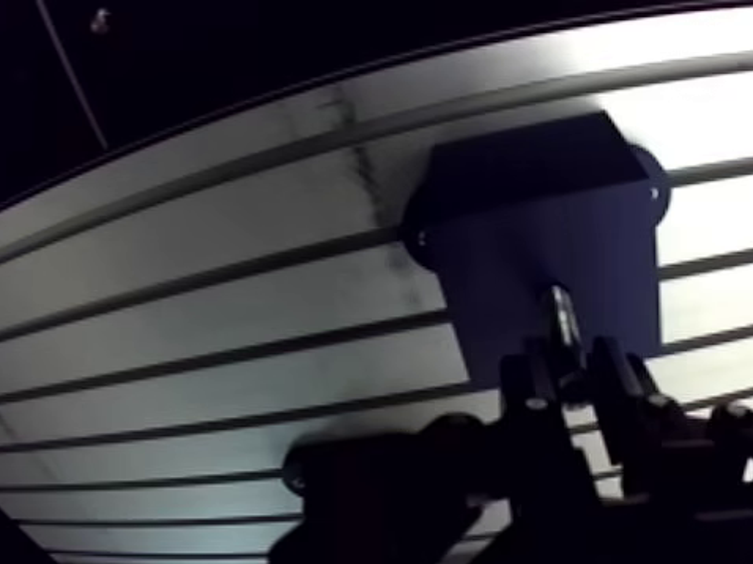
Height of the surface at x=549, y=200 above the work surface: 6.9 centimeters
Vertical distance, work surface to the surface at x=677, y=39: 0.0 centimeters
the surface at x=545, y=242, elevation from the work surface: 6.9 centimeters
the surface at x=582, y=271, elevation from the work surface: 7.0 centimeters
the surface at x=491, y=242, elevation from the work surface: 7.0 centimeters
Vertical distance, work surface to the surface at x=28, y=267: 0.0 centimeters
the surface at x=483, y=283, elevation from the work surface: 7.0 centimeters
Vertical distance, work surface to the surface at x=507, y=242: 7.0 centimeters
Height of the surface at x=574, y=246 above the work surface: 6.9 centimeters
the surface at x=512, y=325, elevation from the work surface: 7.0 centimeters
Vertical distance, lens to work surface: 23.8 centimeters
